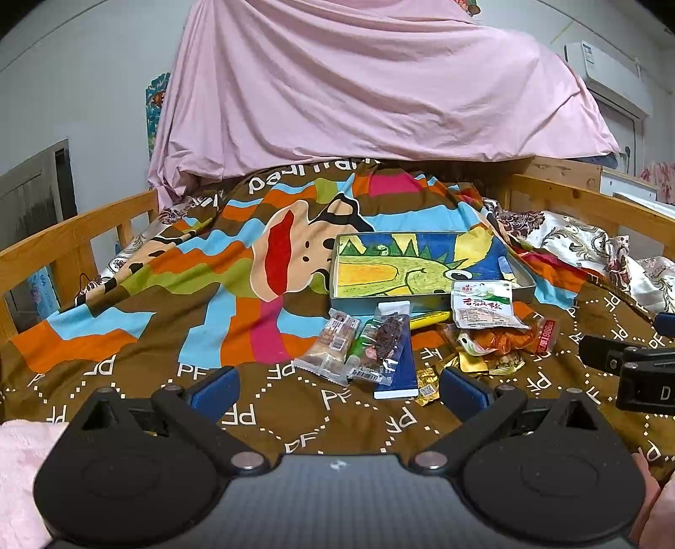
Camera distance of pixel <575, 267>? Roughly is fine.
About 47 cm.

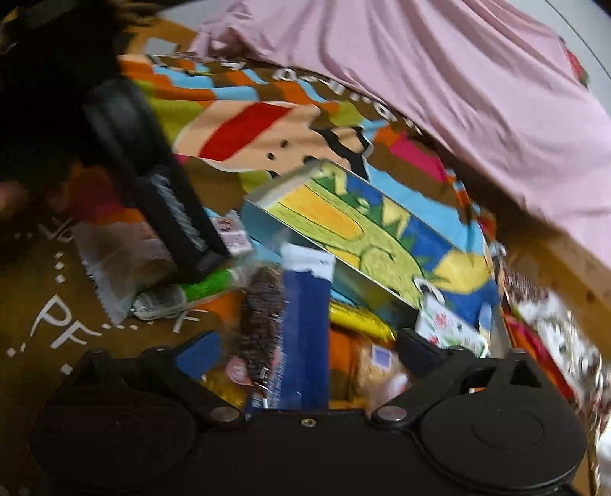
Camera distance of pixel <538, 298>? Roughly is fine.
About 43 cm.

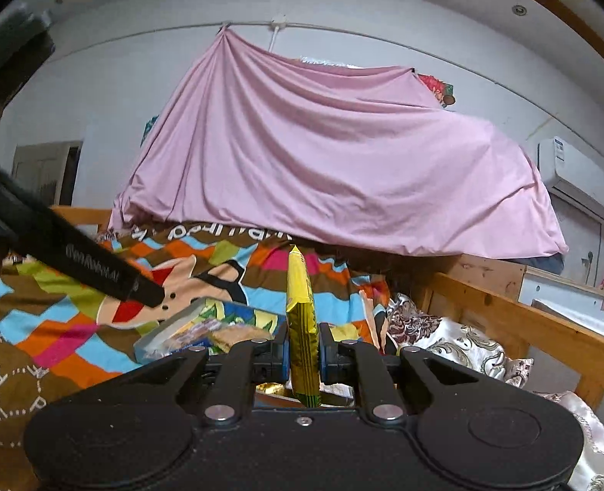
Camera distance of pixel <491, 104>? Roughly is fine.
About 115 cm.

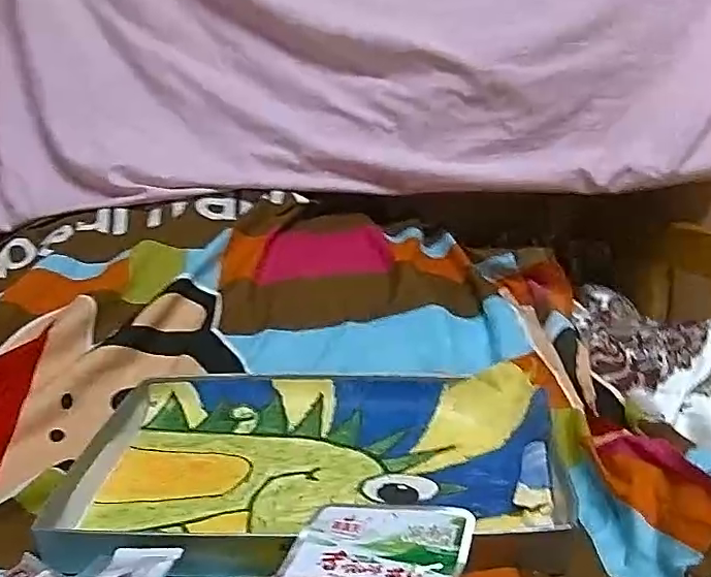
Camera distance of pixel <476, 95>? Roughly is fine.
About 89 cm.

